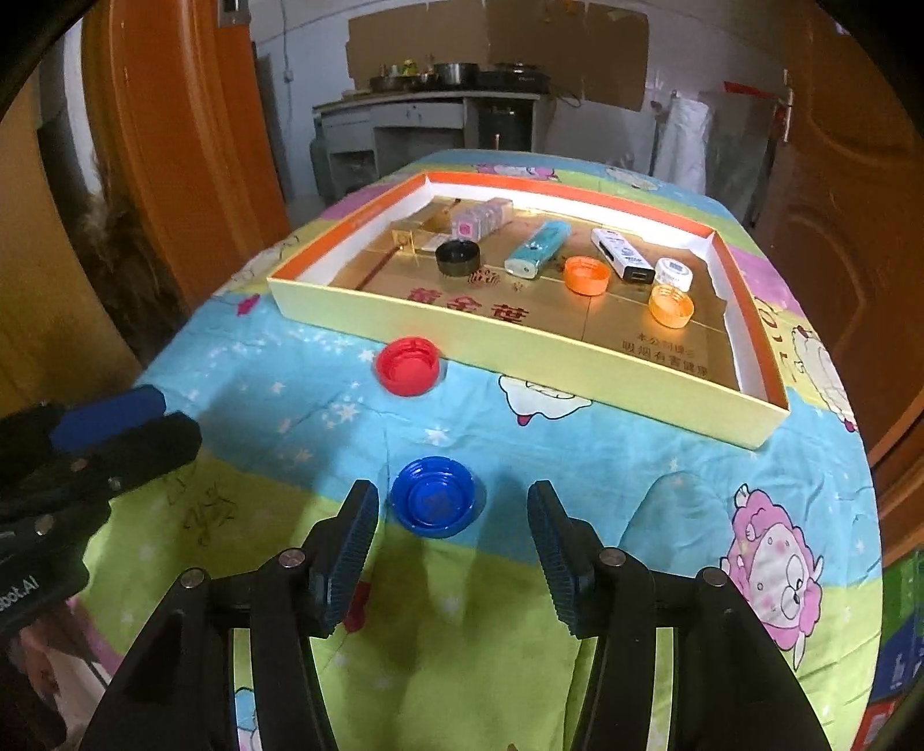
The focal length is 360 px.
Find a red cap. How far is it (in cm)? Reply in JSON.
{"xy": [409, 363], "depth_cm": 17.2}
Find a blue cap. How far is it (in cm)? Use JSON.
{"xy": [431, 496], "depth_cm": 13.4}
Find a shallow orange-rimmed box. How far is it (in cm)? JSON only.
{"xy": [572, 366], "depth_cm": 15.0}
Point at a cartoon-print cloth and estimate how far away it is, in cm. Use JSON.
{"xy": [450, 653], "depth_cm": 9.7}
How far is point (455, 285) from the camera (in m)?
0.223
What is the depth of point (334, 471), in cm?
14.5
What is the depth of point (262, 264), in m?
0.266
